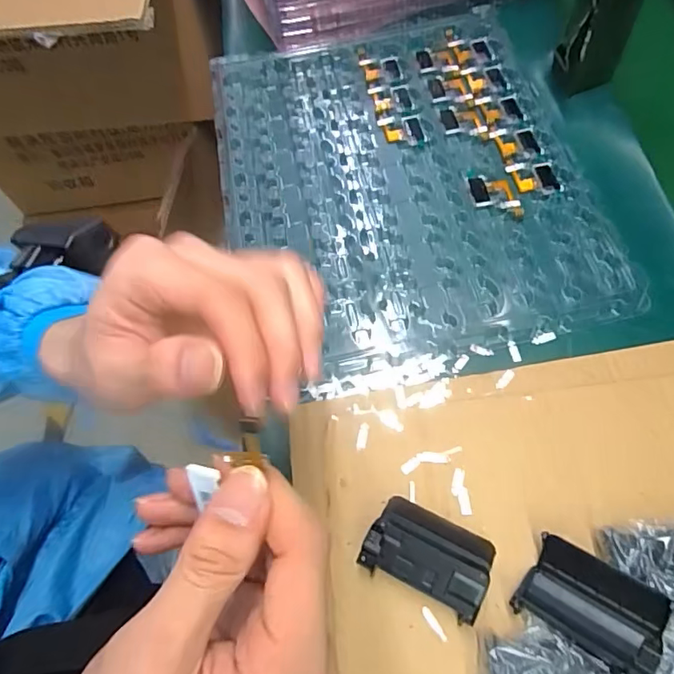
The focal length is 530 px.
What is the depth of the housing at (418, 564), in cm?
30.8
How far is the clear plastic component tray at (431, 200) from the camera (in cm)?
45.7
